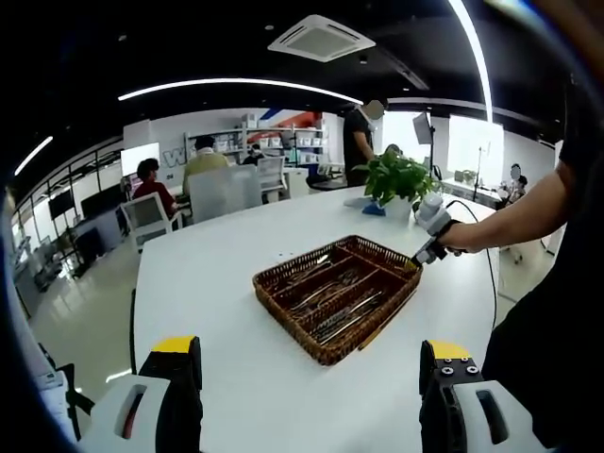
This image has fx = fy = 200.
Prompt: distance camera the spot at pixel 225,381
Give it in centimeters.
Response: 23.8 centimeters

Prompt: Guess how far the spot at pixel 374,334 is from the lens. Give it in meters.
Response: 0.338 meters

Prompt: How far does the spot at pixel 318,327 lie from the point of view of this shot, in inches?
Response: 13.9 inches

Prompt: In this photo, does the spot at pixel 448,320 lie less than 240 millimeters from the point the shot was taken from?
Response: No

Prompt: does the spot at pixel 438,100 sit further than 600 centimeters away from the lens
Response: No

